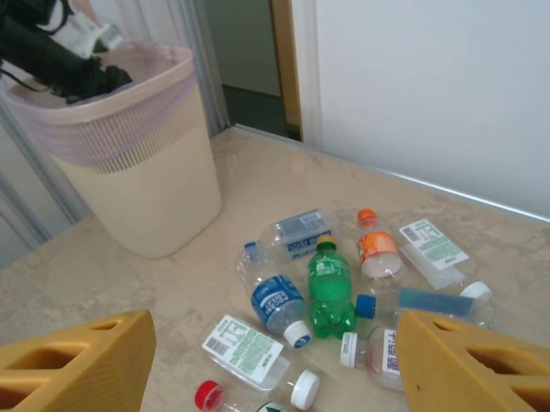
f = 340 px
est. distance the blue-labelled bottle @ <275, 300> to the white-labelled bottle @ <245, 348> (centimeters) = 6.8
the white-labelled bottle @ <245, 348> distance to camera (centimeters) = 41.7
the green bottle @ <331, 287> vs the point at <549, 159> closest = green bottle @ <331, 287>
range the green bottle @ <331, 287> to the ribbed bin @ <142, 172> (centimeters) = 31.6
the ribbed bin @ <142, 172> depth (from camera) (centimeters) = 49.5
